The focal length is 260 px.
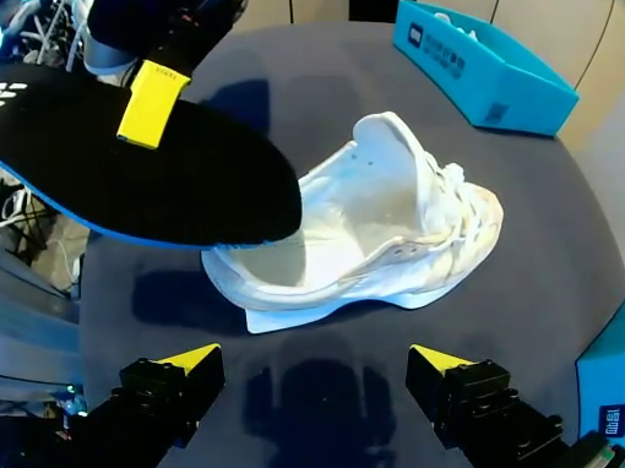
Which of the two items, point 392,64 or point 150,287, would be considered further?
point 392,64

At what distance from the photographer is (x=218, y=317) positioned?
0.230m

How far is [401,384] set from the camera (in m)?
0.197

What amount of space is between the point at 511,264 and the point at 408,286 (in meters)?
0.173

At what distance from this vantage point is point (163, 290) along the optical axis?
24.3cm

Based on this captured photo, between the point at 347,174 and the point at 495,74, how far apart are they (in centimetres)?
33.5

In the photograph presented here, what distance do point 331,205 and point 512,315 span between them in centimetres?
24.1

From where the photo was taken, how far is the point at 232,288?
5.80 inches

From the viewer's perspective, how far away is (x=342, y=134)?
33.9 centimetres

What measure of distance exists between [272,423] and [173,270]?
0.190 metres

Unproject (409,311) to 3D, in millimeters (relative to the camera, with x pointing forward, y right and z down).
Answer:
(228, 94, 74)

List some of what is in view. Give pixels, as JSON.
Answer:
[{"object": "white shoe", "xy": [385, 237]}]

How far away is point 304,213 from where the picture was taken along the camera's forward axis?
207 mm

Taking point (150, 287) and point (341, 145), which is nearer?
point (150, 287)

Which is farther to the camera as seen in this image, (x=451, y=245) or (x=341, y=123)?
(x=341, y=123)

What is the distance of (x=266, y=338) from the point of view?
8.70 inches

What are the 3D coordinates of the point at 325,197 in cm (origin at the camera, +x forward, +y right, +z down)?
(20.0, 1.0, -2.8)

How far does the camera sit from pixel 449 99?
1.296ft
